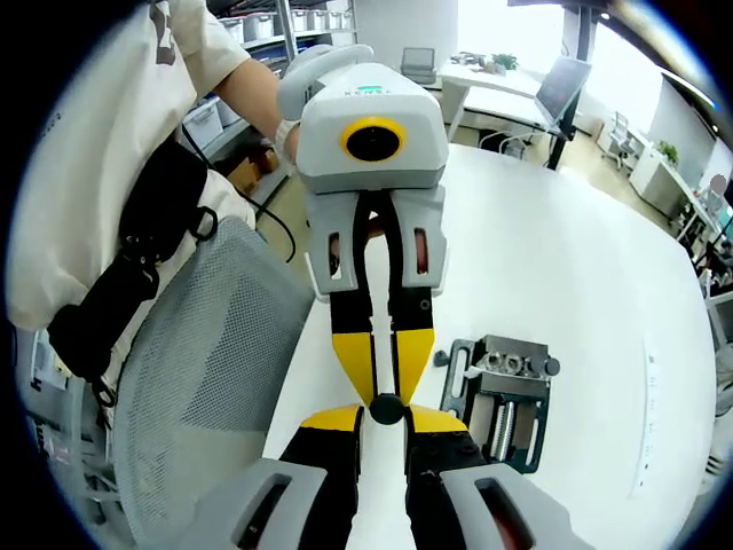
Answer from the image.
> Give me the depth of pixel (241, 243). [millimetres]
Roughly 247 millimetres from the viewpoint.
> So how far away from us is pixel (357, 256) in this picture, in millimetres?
About 138 millimetres from the camera.
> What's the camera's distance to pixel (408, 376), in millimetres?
Roughly 124 millimetres from the viewpoint.
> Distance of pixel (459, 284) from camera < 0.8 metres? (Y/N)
Y
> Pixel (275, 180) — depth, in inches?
62.6 inches or so.
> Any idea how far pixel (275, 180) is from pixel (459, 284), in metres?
Approximately 1.758 metres.
